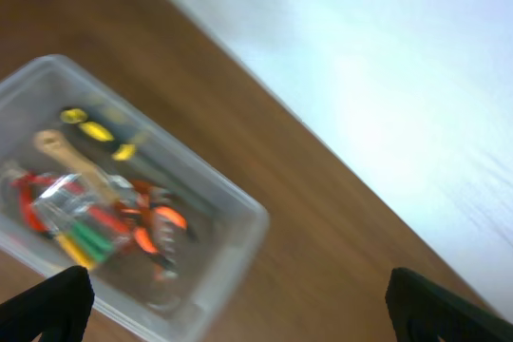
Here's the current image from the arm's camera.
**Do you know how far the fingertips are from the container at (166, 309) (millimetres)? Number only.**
348

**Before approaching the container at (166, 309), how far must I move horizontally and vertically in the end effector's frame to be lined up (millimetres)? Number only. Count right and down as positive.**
[-94, 258]

